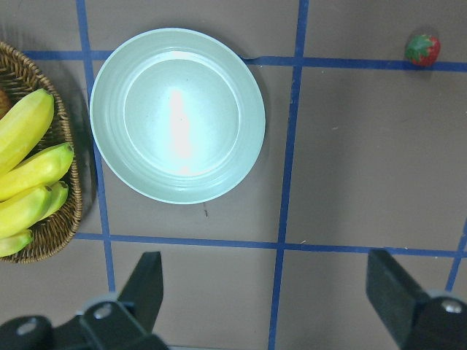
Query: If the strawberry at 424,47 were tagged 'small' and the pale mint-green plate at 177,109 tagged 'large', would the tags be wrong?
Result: no
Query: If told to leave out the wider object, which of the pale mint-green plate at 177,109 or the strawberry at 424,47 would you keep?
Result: the strawberry
